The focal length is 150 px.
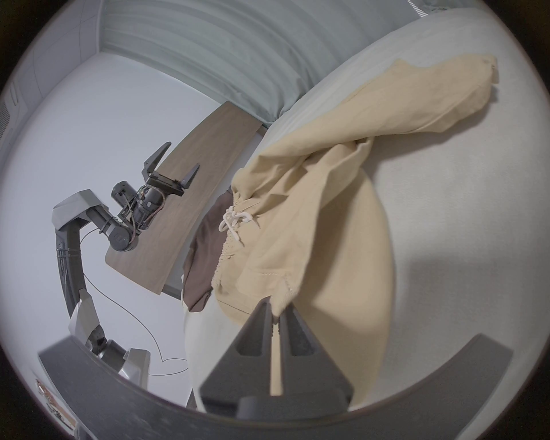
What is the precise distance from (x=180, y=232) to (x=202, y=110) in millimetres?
1052

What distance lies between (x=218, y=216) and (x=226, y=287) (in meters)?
0.264

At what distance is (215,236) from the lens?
1.219ft

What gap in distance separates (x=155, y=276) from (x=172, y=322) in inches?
11.51

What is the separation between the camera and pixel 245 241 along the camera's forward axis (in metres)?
0.262

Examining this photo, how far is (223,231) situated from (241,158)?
88.4cm

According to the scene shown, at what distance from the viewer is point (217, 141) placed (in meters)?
0.971

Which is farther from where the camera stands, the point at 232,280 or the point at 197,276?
the point at 197,276

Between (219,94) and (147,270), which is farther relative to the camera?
(219,94)

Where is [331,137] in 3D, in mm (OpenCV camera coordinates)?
(48, -71, 111)

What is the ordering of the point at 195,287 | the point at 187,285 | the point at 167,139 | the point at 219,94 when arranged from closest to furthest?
the point at 195,287 → the point at 187,285 → the point at 167,139 → the point at 219,94

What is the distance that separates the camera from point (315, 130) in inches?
4.77

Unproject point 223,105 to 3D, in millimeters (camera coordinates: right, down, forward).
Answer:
(-437, -974, 1033)

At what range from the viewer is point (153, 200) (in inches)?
10.58

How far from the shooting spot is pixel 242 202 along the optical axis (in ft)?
1.007

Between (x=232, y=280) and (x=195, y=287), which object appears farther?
(x=195, y=287)

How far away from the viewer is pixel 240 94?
1013 mm

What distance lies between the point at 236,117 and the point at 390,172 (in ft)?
4.406

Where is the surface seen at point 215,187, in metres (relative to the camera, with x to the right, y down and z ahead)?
(-0.383, -0.214, 0.918)

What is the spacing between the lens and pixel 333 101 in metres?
0.293

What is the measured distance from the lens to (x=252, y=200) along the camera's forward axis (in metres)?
0.282

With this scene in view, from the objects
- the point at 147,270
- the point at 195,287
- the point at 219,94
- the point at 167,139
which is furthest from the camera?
the point at 219,94
